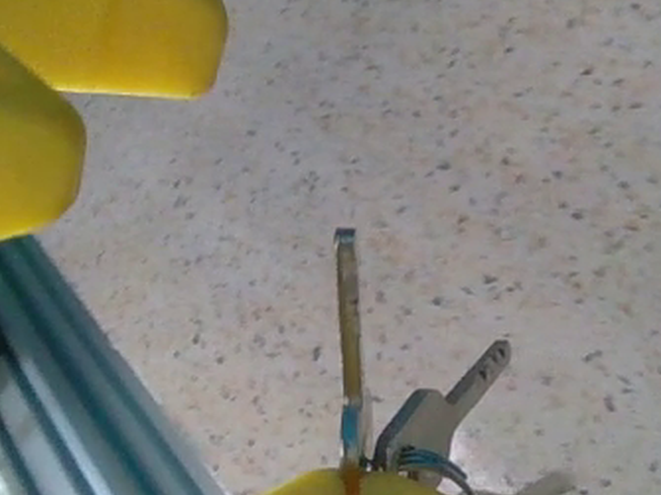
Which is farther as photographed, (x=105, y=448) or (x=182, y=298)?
(x=105, y=448)

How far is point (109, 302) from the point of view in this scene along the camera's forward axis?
0.34 m

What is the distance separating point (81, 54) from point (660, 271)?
0.14 meters

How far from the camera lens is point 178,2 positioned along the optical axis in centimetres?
11.8

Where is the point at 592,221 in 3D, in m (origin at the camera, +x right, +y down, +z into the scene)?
(0.066, -0.007, 0.193)

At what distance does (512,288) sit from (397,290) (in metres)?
0.04

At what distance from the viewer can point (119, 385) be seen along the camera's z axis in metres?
0.32

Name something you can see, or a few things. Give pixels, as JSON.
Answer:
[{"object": "key", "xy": [348, 328]}]

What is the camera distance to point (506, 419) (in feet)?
0.66

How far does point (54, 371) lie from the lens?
1.188 feet

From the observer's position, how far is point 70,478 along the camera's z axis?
0.34m

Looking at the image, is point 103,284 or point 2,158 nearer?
point 2,158

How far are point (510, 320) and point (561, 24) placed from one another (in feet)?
0.27

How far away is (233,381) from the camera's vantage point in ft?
0.90

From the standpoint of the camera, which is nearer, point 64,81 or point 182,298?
point 64,81

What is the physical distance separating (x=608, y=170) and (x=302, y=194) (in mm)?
108

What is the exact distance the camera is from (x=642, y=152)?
0.611 ft

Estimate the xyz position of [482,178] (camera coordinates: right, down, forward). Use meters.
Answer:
(0.043, -0.020, 0.217)
